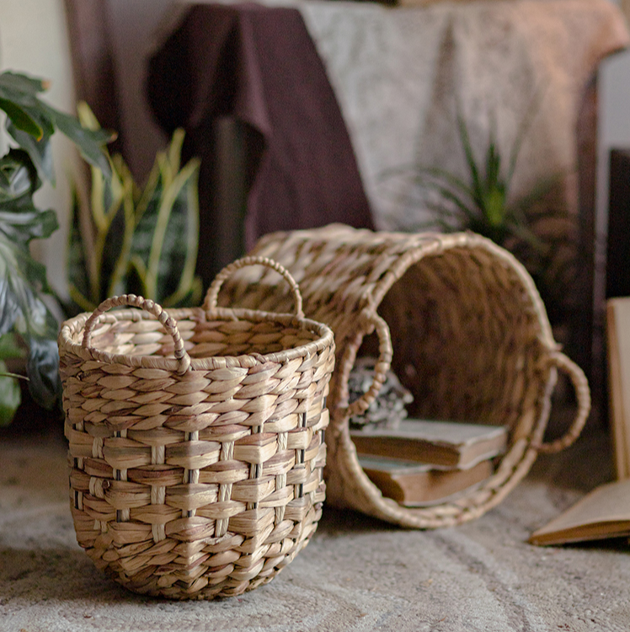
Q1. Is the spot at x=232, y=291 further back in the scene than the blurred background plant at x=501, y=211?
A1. No.

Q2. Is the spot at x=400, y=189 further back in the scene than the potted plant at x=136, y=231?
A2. Yes.

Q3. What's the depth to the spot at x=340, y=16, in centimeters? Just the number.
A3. 167.0

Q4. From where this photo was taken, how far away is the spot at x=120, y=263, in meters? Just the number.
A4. 1.454

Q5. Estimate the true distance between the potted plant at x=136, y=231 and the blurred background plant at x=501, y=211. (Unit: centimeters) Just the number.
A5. 55.8

